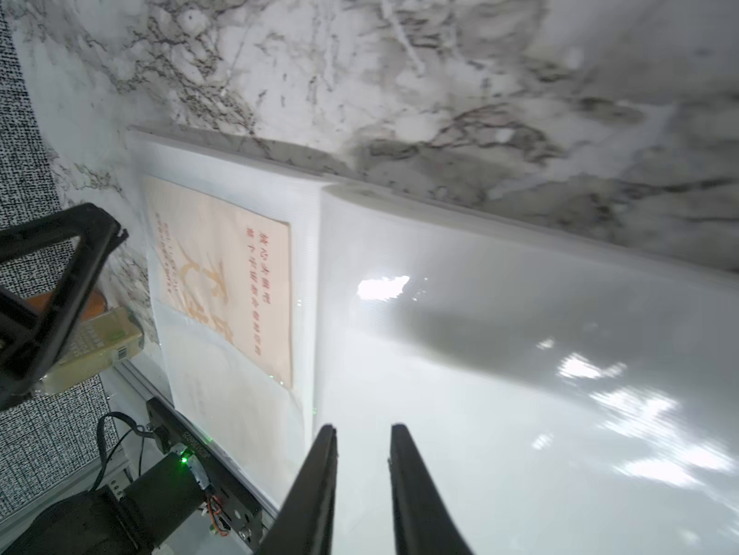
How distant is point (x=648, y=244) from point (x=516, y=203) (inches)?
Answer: 1.5 in
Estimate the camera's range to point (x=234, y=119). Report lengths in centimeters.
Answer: 17.1 cm
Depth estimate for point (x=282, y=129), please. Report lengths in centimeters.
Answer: 15.4 cm
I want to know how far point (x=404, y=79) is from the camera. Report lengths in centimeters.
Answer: 11.7 cm
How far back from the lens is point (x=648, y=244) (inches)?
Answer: 3.7 in
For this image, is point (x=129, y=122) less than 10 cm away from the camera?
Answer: No
